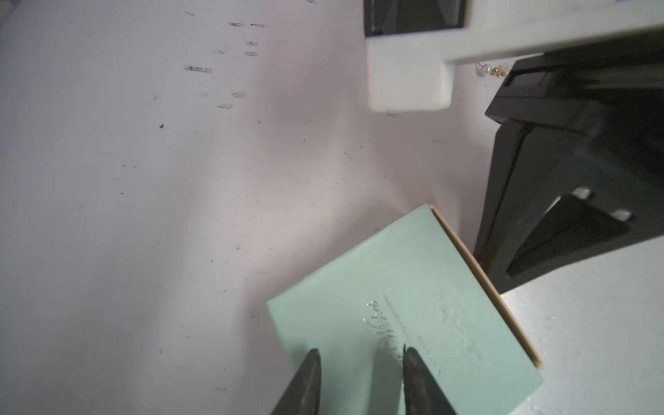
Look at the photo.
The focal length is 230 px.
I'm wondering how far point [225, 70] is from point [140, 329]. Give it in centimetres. 18.2 cm.
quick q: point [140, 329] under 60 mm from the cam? No.
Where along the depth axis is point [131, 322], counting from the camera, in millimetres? 132 mm.
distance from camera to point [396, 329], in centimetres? 10.6 cm.
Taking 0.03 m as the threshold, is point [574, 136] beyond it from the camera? Yes.
